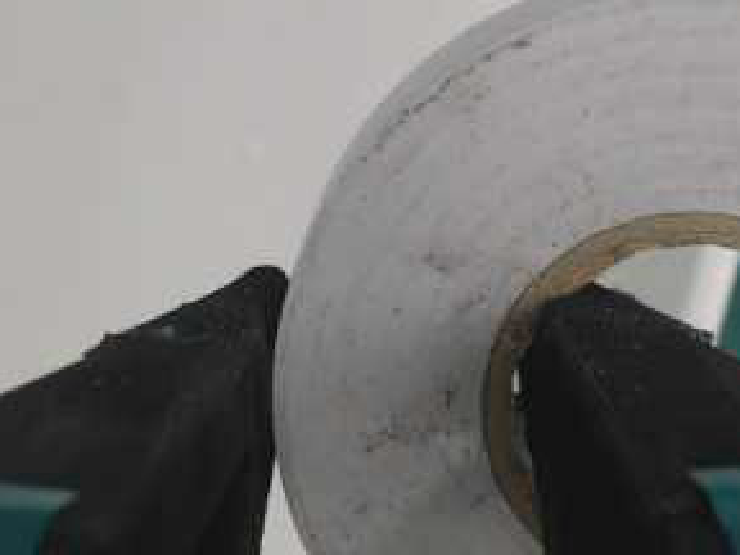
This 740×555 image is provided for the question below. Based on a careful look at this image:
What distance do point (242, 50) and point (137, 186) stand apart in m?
0.042

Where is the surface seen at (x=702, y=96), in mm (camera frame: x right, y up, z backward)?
(26, 14, -127)

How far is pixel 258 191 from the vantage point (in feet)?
1.298

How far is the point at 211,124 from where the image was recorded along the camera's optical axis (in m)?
0.395

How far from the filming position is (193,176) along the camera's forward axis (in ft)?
1.300

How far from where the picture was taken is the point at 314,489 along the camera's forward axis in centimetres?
13.7

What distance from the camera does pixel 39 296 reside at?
400 mm

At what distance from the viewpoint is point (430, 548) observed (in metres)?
0.138

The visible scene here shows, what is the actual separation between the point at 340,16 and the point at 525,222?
0.269m

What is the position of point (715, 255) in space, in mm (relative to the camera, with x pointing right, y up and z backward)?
(75, 5, -355)

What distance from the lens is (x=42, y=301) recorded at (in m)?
0.400

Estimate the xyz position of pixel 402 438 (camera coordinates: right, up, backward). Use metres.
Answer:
(0.003, -0.013, -0.136)

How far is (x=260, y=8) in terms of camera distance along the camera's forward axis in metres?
0.392

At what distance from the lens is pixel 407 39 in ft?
1.287
